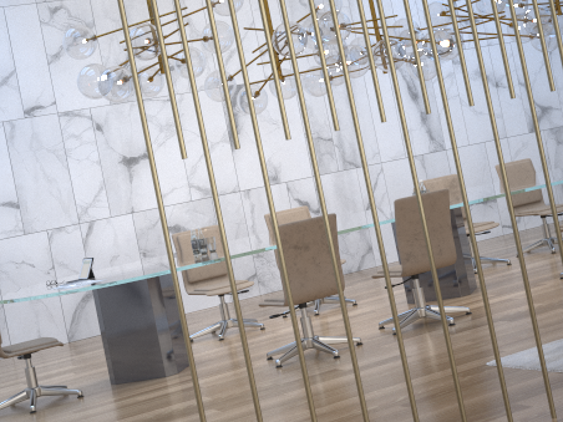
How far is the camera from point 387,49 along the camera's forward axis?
16.0 feet

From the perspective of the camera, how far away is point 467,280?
9.72 meters

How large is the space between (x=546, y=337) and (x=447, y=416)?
1.78 metres

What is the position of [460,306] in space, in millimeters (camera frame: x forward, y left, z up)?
(9126, -1448, -776)

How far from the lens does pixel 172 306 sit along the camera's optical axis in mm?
8621

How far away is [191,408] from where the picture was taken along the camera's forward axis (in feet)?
22.9

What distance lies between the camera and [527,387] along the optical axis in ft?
19.2

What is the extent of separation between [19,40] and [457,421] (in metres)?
8.05

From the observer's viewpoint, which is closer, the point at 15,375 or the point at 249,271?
the point at 15,375

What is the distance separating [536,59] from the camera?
15168 mm

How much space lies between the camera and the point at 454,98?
1451cm

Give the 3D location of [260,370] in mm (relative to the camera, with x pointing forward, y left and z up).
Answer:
(7914, 149, -1131)

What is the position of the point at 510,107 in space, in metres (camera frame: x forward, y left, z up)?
(14.91, -3.05, 1.39)

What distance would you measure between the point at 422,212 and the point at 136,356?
4106 mm

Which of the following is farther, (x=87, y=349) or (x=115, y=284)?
(x=87, y=349)

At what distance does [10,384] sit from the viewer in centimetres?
967

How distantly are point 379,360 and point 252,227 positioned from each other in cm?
579

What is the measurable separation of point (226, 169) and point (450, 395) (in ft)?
23.9

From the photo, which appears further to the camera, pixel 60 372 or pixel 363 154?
pixel 60 372

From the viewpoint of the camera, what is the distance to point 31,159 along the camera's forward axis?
11.9 meters

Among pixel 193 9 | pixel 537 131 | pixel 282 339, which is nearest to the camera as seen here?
pixel 537 131

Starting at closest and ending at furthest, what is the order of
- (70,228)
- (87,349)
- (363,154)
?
(363,154) → (87,349) → (70,228)

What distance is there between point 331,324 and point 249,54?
15.5 ft
